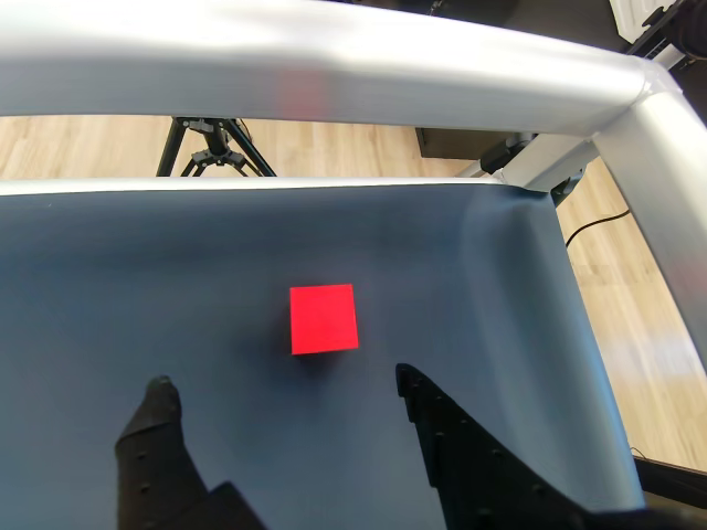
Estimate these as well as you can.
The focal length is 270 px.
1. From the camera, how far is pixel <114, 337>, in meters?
0.160 m
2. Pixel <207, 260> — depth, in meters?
0.178 m
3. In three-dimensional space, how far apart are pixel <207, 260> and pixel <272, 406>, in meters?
0.102 m
